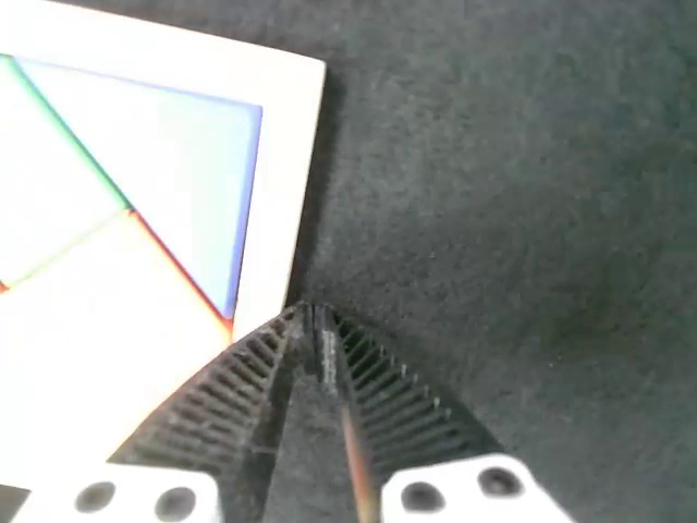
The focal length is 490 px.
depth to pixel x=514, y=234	12 centimeters
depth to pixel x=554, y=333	13 centimeters
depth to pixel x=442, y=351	13 centimeters
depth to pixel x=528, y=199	12 centimeters
